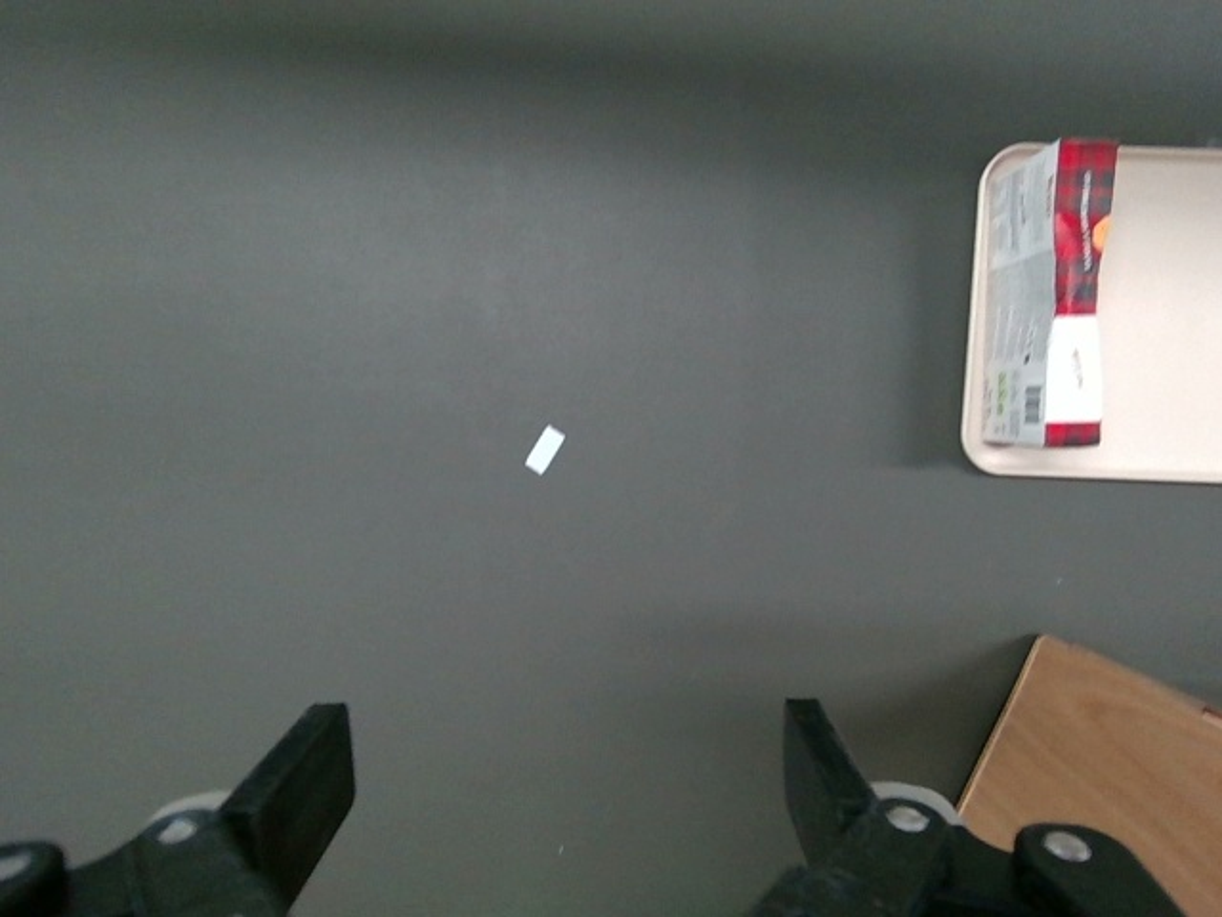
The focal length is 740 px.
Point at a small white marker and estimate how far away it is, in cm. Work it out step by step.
Pixel: (545, 453)
Endpoints: (531, 471), (557, 431)
Size in the image = √((557 − 531)² + (471 − 431)²) = 48 px
True size ≈ 4.0 cm
Distance = focal length × true size / size in the image = 740 × 4.0 / 48 = 61.7 cm
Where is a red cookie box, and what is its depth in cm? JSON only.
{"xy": [1068, 289], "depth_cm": 50.8}
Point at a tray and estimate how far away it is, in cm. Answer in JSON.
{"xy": [1163, 325], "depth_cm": 60.7}
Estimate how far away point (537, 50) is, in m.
0.591
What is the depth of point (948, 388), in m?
0.613
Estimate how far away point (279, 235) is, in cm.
60.5
